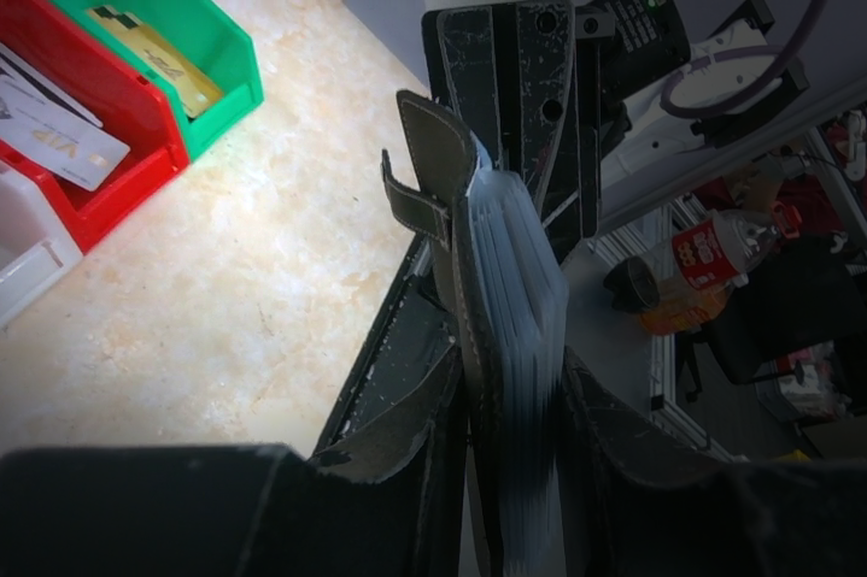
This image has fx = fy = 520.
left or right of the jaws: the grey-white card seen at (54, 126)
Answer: Left, I think.
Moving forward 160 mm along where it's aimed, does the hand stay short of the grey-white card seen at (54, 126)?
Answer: yes
